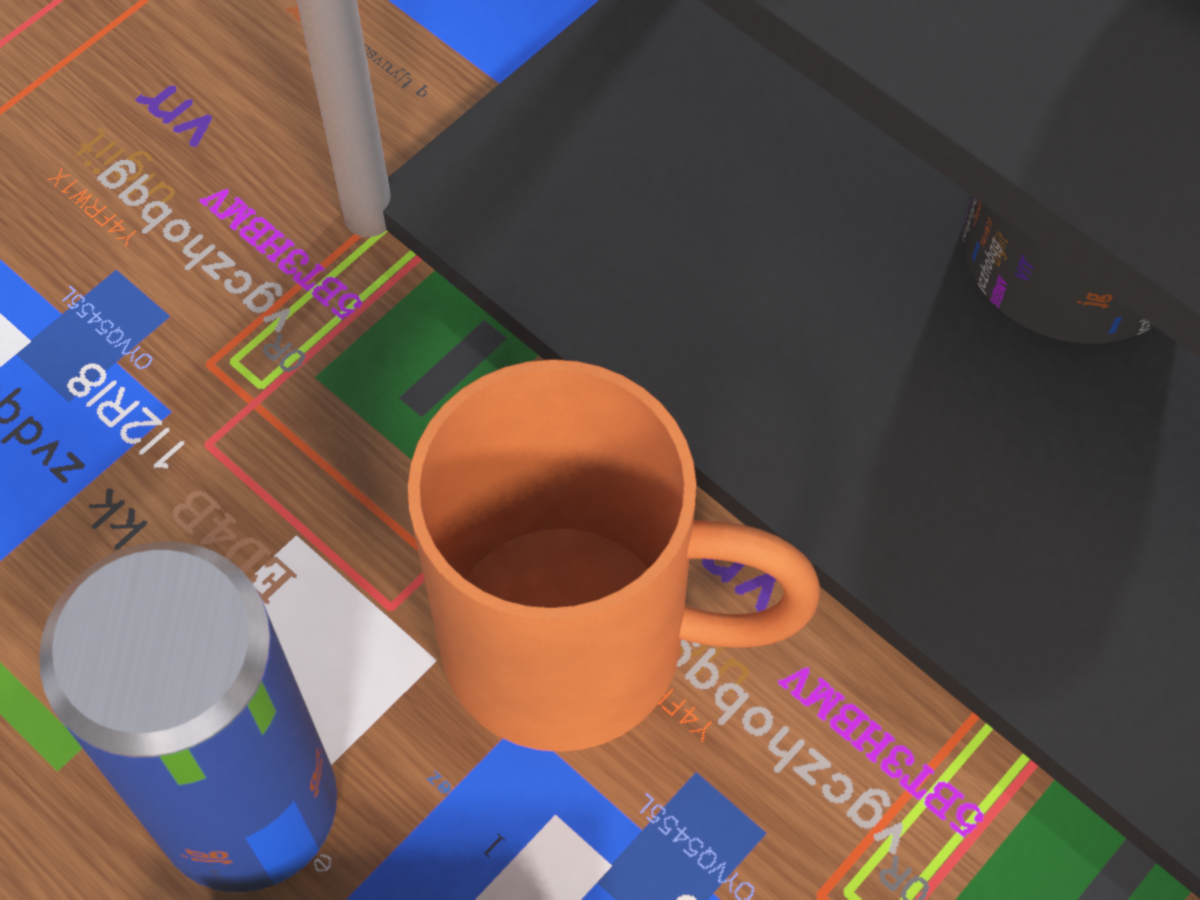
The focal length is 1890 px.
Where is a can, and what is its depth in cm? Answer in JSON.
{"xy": [191, 713], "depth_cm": 42.7}
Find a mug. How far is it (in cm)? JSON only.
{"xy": [568, 532], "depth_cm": 59.0}
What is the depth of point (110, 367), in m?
0.621
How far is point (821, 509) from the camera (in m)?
0.585
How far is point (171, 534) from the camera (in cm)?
59.4
